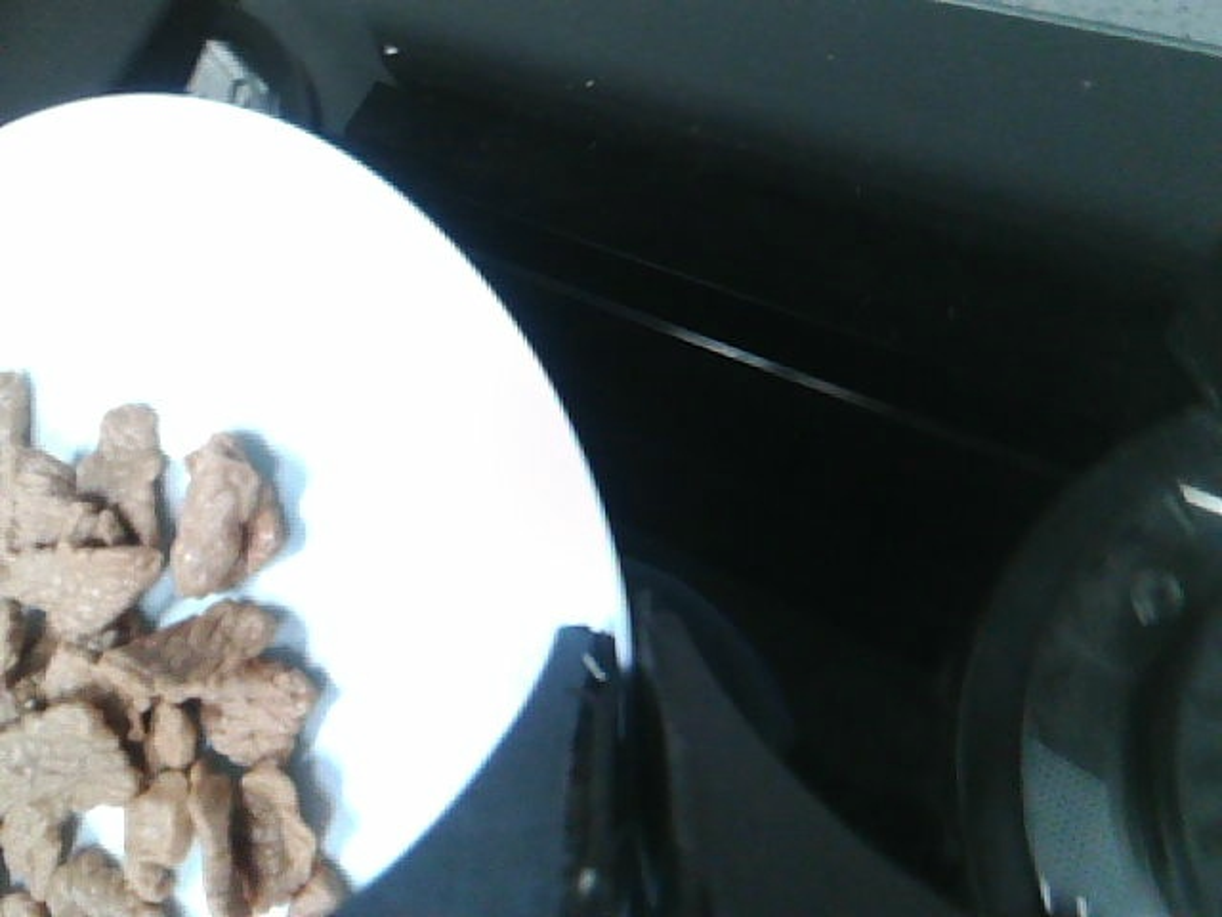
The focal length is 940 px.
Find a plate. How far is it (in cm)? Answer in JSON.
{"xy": [210, 268], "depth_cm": 14.1}
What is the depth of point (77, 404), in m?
0.157
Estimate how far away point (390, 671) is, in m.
0.140
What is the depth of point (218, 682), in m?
0.140
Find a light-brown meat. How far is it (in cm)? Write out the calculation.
Position in the image: (256, 707)
Opposite edges: (206, 688), (299, 732)
Apparent span = sqrt((299 - 206)^2 + (732 - 688)^2) = 103 px
True span: about 1.5 cm
Distance = focal length * true span / apparent span = 940 * 1.5 / 103 = 13.7 cm
